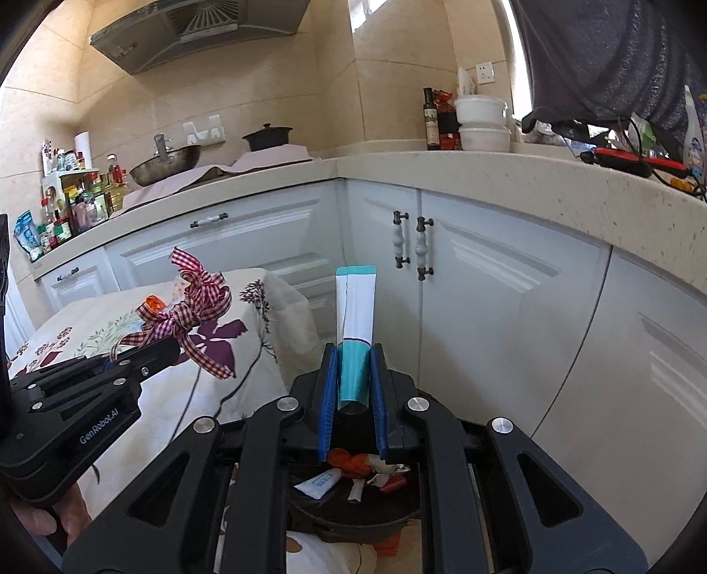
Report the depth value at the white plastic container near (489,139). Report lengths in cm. Approximately 67.2 centimeters
